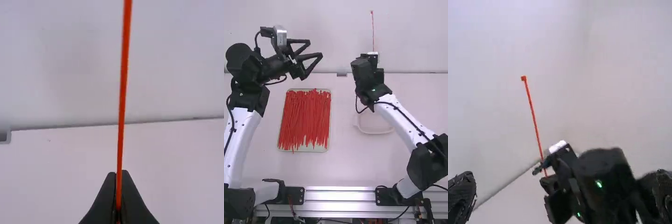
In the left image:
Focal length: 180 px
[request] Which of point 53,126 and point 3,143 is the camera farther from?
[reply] point 53,126
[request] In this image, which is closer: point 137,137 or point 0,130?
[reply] point 0,130
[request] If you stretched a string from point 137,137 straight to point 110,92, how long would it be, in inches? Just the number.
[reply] 5.9
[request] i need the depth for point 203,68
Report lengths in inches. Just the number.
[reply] 16.7
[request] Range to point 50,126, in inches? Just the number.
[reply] 17.9
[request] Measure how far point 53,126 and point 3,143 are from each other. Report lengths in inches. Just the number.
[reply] 4.5
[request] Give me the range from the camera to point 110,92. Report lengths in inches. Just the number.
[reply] 16.3
